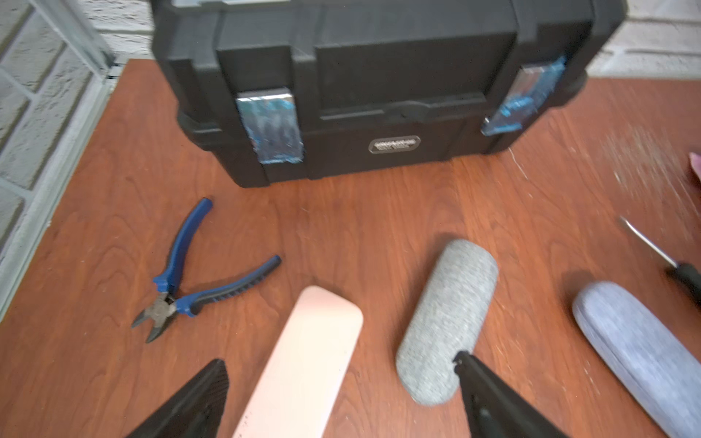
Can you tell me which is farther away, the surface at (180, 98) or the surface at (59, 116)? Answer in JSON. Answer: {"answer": "surface at (59, 116)"}
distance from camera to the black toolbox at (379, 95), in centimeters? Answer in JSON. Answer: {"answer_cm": 22.4}
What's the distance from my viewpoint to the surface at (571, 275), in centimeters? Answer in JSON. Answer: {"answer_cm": 29.5}
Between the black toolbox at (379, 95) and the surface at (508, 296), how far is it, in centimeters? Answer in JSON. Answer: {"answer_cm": 25.3}
